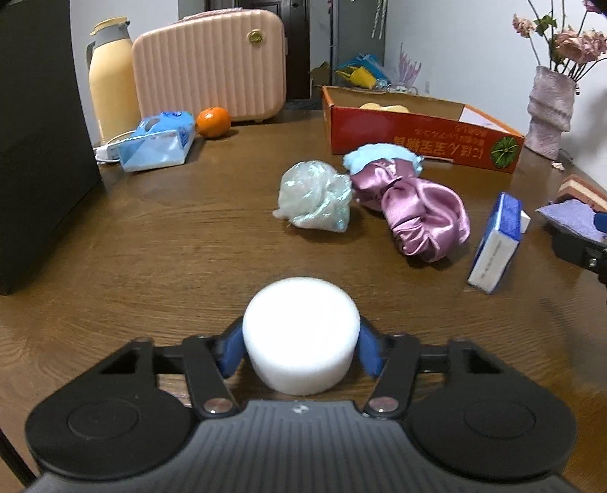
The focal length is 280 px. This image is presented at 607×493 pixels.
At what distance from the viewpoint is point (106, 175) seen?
0.374 meters

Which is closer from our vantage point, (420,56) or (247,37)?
(247,37)

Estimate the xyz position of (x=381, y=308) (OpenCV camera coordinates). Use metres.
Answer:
(0.052, 0.036, 0.180)

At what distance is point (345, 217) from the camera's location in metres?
0.221

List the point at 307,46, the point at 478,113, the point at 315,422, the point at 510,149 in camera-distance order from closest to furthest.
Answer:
the point at 315,422 < the point at 510,149 < the point at 478,113 < the point at 307,46

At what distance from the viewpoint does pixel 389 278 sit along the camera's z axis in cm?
20.1

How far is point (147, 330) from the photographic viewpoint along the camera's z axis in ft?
0.539

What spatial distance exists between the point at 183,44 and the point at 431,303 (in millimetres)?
562

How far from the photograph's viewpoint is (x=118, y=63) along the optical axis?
402 mm

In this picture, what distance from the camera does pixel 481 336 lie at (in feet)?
0.513

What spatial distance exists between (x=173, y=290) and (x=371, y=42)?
316.4cm

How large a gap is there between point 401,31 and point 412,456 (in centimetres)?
281.2

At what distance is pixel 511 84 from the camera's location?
0.776 meters

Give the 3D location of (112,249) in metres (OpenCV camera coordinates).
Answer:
(-0.183, -0.003, 0.230)

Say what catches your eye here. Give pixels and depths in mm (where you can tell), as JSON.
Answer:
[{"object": "pale green mesh puff", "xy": [312, 200]}, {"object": "pink satin scrunchie", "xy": [417, 212], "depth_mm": 202}, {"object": "blue wipes pack", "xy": [157, 140], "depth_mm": 340}, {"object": "black paper bag", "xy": [34, 144]}, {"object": "light blue plush", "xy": [383, 155]}, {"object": "yellow flask", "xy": [112, 83], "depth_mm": 422}]

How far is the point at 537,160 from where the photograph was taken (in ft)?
1.533

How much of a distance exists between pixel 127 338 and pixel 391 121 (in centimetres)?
38.0

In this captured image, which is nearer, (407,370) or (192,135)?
(407,370)
